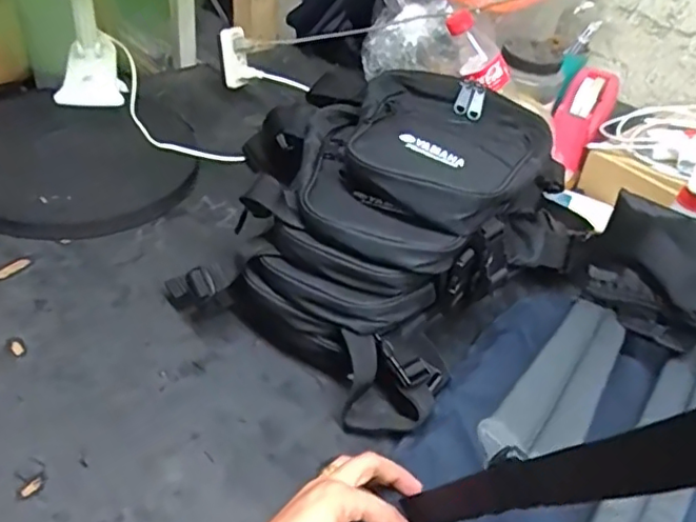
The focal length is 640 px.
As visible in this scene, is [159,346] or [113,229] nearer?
[159,346]

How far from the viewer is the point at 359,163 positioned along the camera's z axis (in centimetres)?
52.3

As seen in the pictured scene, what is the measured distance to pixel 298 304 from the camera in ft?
1.789

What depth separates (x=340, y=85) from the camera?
801 millimetres

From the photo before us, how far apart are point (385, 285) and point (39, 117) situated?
51.5cm

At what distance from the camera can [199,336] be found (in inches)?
23.27

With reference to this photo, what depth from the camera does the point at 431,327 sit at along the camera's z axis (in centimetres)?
62.0

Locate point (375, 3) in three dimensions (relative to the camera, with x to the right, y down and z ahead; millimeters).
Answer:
(42, -396, 982)

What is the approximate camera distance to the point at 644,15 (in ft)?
3.670

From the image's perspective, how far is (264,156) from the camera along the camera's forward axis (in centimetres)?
81.9

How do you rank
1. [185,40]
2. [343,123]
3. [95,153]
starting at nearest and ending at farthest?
[343,123] < [95,153] < [185,40]

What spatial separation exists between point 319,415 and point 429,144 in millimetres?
257

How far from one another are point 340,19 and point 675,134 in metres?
0.524

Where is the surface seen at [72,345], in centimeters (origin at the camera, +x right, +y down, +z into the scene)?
(-24.6, 7.6, 57.0)

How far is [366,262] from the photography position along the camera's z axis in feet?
1.735

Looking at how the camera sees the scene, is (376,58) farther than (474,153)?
Yes

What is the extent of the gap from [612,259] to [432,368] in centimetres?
26.2

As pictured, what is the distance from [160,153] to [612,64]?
86.2 centimetres

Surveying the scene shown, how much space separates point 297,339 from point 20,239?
320 millimetres

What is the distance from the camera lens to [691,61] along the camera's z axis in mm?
1083

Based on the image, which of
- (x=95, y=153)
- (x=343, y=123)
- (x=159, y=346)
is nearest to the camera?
(x=159, y=346)

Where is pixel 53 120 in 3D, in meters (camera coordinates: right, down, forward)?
(-0.358, -0.171, 0.776)

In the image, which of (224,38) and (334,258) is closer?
(334,258)
